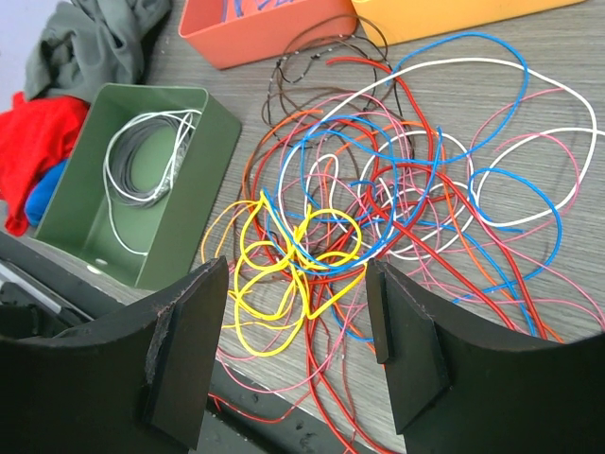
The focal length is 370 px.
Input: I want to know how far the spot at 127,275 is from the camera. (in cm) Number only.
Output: 36.4
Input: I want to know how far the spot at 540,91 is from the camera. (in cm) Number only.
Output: 27.3
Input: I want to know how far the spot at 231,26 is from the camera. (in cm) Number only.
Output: 36.2
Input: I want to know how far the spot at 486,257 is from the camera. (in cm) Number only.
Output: 25.7
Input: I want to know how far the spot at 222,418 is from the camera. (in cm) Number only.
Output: 31.9
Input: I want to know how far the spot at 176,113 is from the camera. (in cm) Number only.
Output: 43.7
